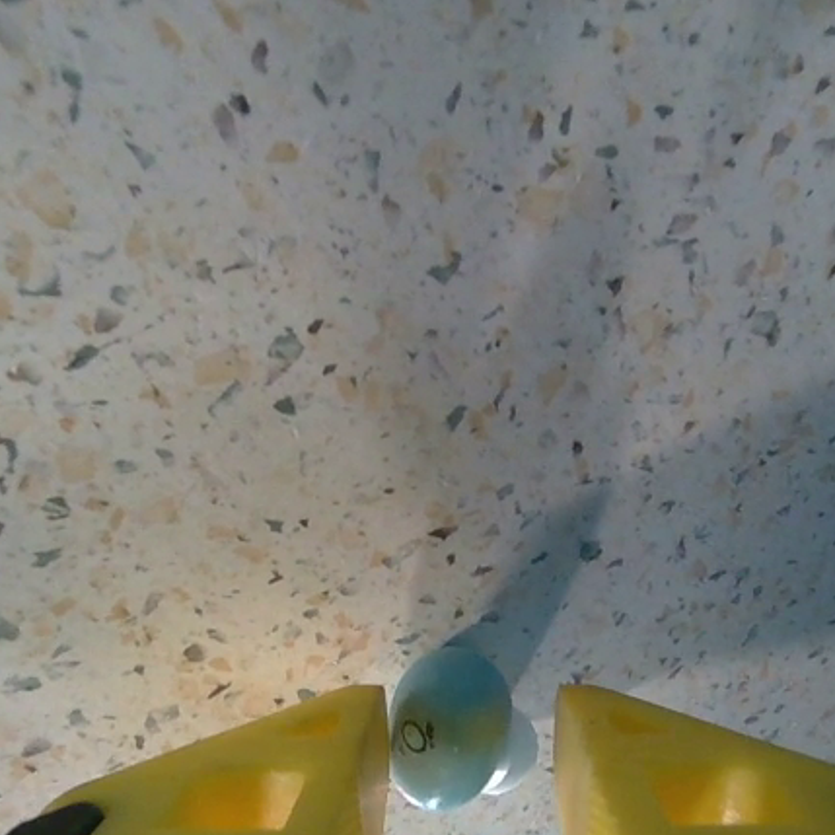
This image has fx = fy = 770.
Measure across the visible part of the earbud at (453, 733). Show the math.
Physical size ~ 2.0 cm
Edges: (422, 659), (480, 795)
Apparent size = sqrt((480 - 422)**2 + (795 - 659)**2) = 148 px
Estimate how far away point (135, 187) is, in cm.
6.3
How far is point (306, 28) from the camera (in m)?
0.062
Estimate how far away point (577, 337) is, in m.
0.086
